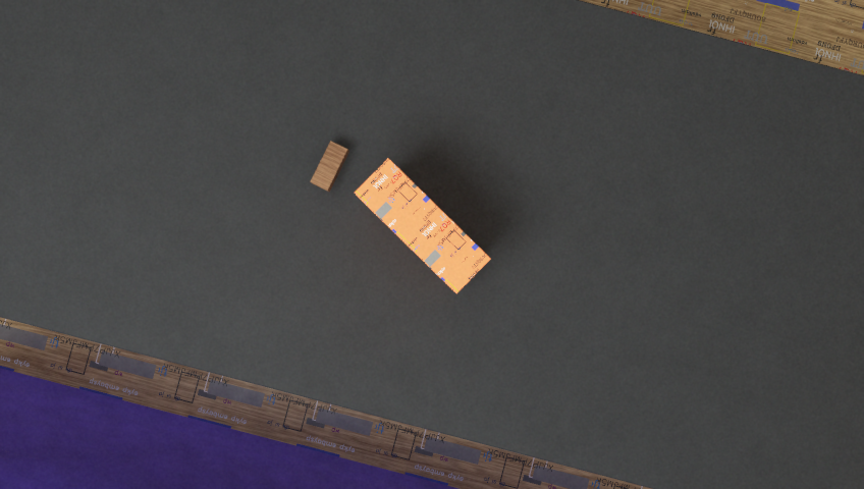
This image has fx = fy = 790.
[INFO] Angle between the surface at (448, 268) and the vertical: 90°
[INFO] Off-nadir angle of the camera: 2°
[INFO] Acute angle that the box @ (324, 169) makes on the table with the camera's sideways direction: 64°
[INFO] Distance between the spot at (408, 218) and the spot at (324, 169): 0.179 metres
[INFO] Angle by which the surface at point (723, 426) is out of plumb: 90°
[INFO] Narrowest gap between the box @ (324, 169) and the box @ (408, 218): 0.047 metres
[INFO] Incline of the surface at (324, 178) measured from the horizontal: 0°
